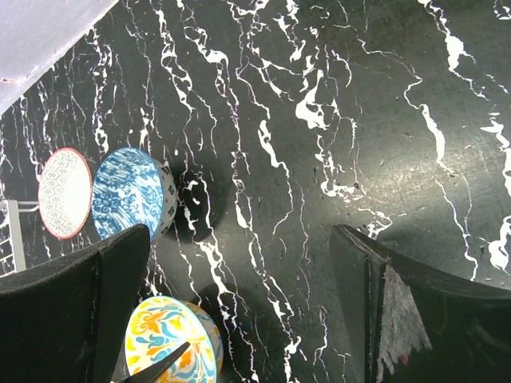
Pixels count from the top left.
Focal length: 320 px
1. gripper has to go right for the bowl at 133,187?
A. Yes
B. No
B
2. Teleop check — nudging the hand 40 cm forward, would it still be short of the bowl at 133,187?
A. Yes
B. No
B
